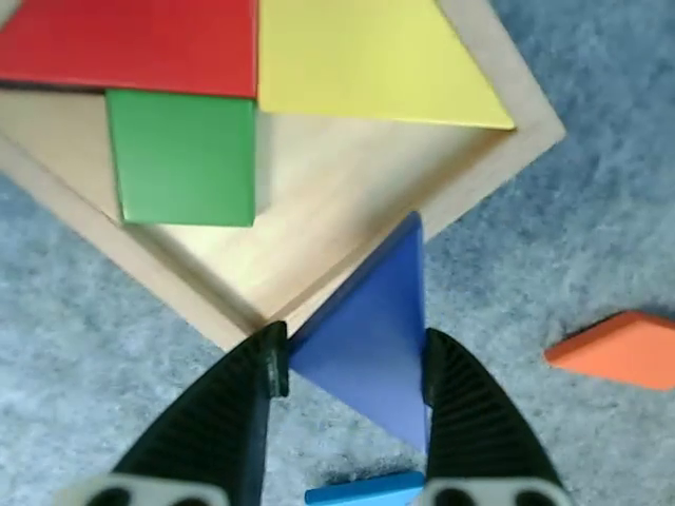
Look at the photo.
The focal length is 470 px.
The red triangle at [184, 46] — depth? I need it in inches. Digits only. 4.5
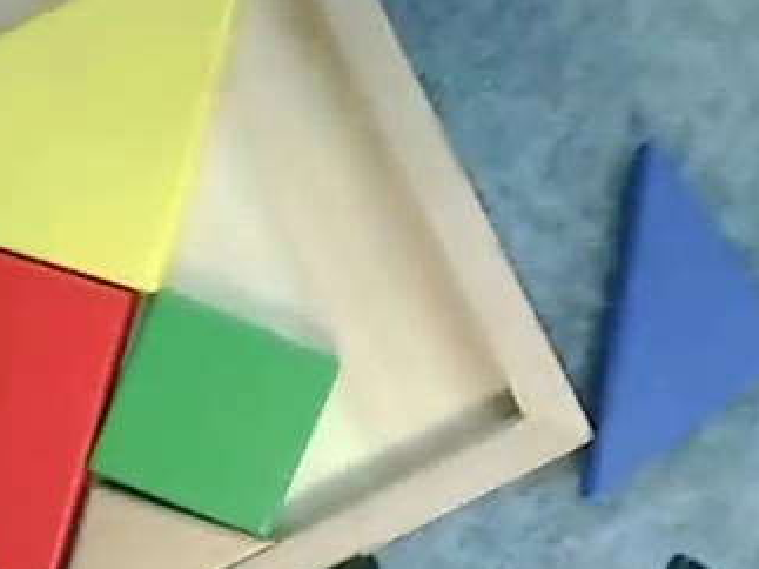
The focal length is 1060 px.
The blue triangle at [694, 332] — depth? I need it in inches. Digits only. 7.7
